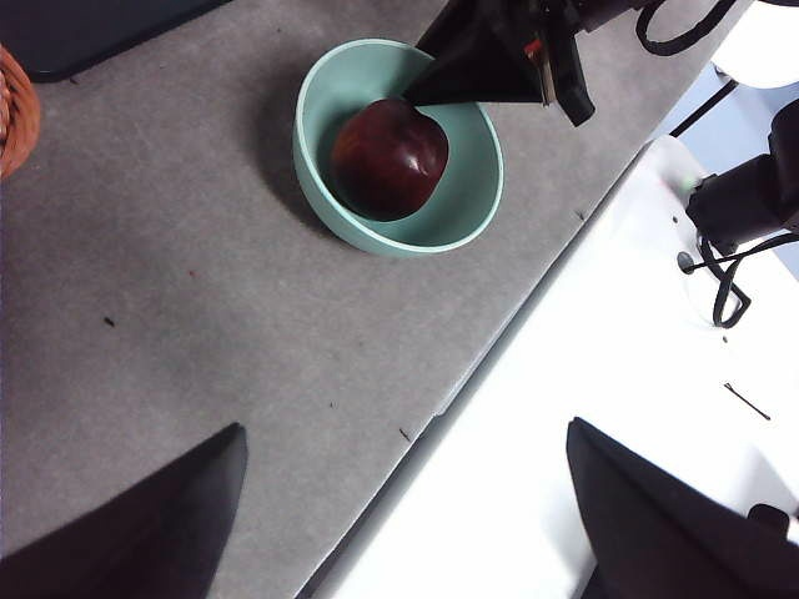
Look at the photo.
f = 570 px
[INFO] offset from gripper axis to the bowl seen at (362, 71) (millimeters): left 27, up 79
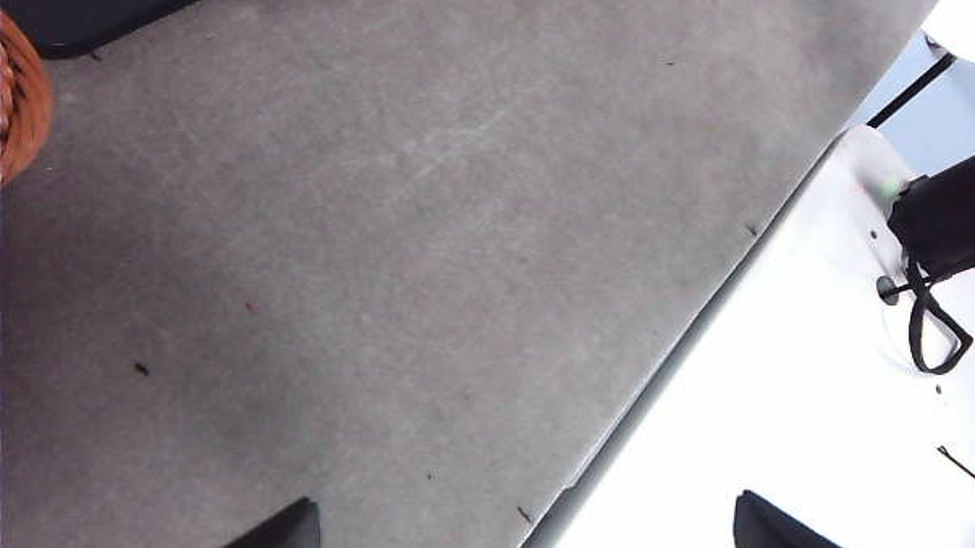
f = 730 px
[INFO] offset from gripper axis to the wicker basket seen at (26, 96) (millimeters): left 143, up 63
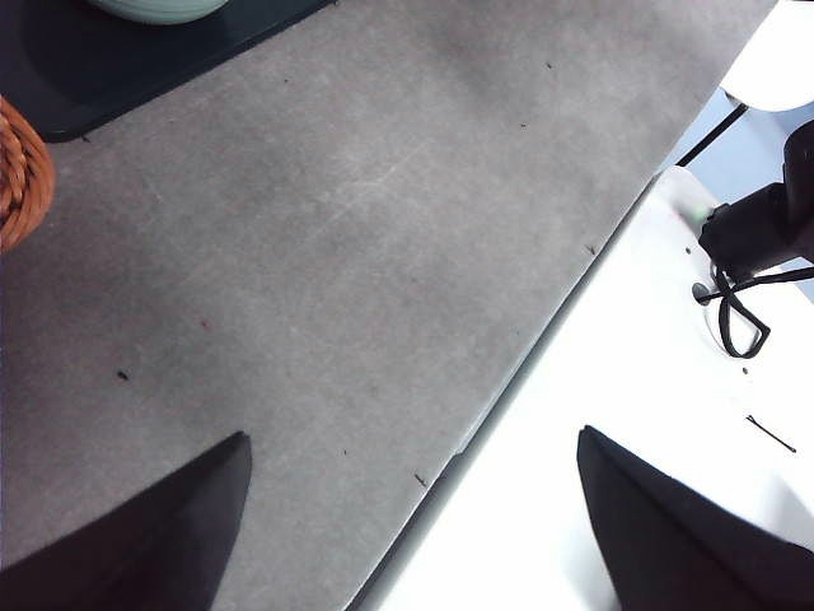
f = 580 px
[INFO] offset from gripper axis to the wicker basket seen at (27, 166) (millimeters): left 147, up 44
